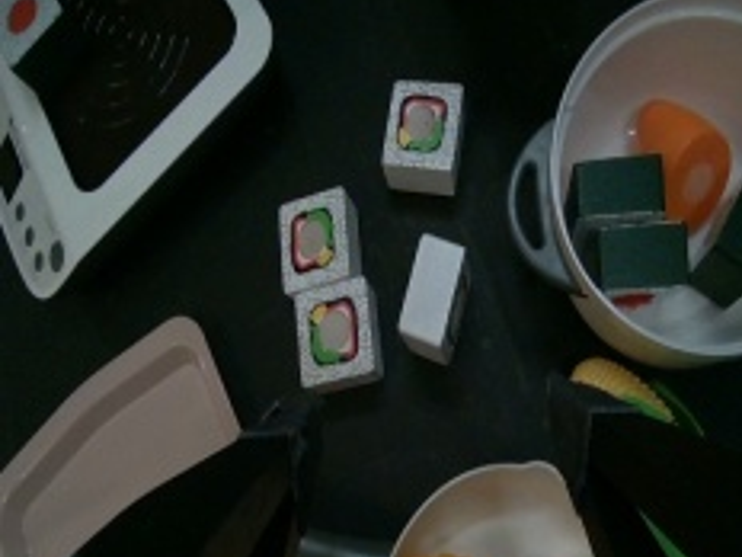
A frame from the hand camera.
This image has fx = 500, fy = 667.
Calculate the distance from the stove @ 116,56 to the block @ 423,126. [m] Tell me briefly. approx 0.18 metres
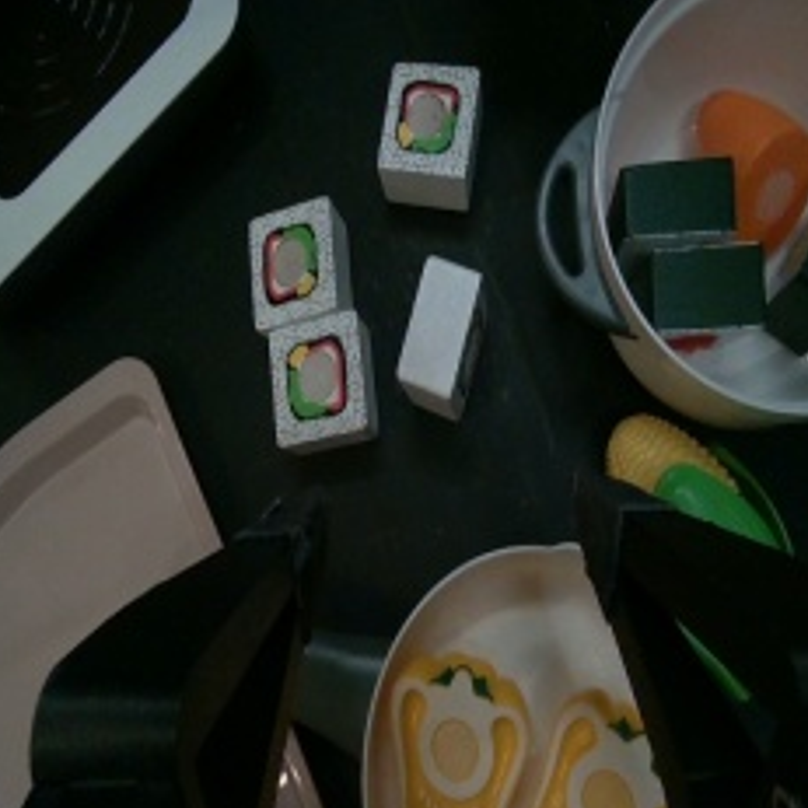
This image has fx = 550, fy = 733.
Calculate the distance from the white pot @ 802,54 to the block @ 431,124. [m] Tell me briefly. approx 0.13 metres
